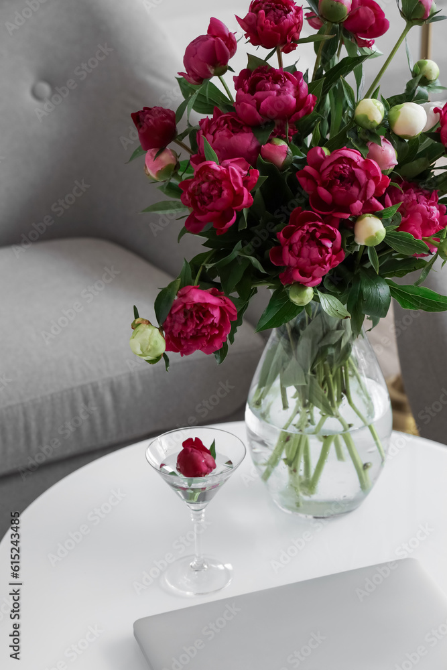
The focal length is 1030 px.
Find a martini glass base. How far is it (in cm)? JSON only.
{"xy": [198, 577], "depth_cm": 123.9}
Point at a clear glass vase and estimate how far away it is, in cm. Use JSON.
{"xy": [317, 415], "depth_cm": 124.9}
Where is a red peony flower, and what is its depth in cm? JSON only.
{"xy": [342, 183], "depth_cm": 100.5}
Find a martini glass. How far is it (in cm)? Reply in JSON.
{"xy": [197, 502], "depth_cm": 121.4}
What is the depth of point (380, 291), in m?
1.075
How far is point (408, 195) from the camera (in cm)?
107.5
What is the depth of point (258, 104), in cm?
103.5
